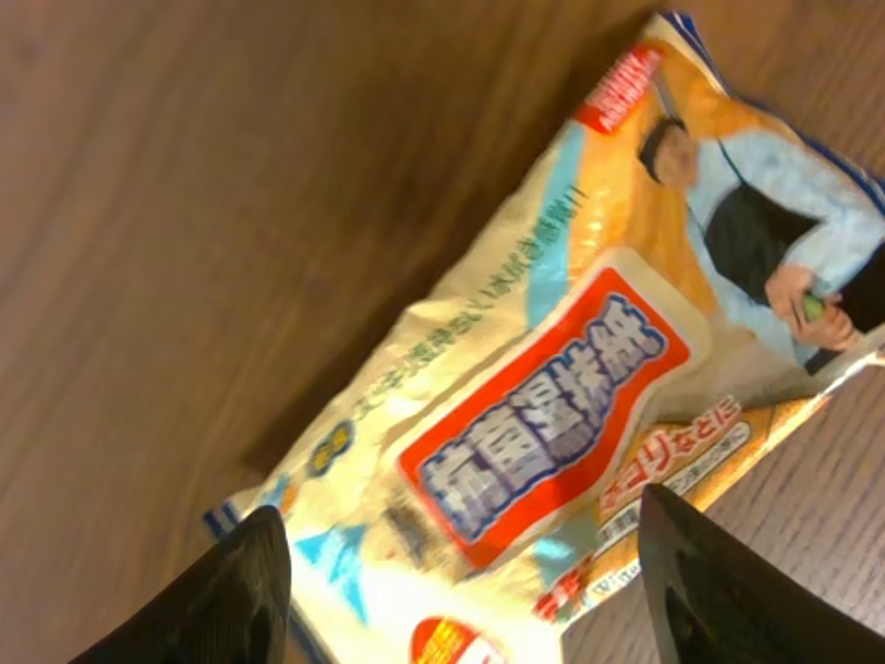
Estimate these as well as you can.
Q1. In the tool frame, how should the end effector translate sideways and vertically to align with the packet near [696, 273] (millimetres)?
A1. To center the packet near [696, 273] on the tool axis, the gripper moves 59mm right and 24mm up.

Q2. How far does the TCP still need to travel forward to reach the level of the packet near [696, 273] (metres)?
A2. In the pointing direction, the distance still to close between the jaws and the packet near [696, 273] is 0.063m.

